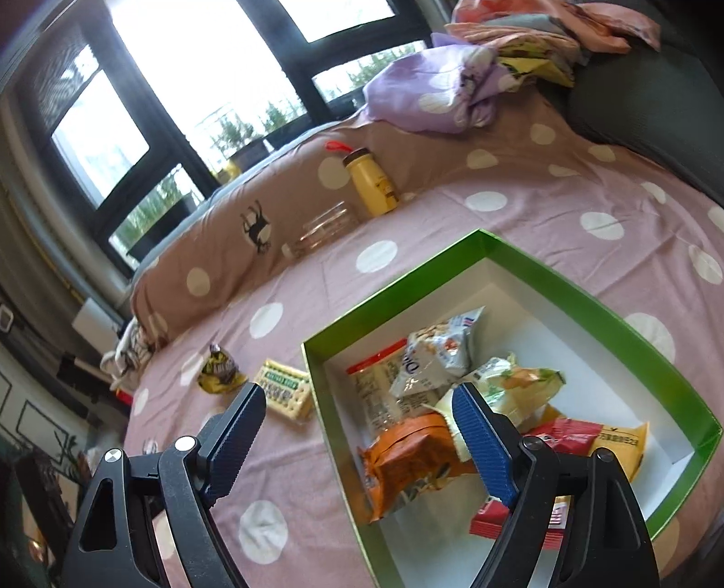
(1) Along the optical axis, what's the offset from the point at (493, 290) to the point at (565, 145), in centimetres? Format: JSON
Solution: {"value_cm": 16}
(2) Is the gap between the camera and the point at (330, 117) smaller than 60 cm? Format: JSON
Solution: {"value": false}
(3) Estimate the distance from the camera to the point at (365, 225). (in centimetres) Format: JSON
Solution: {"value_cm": 51}
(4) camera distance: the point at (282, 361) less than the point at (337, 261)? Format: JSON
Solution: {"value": true}
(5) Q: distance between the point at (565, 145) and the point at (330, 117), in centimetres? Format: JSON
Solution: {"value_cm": 93}
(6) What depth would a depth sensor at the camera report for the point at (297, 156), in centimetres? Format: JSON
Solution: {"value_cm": 54}
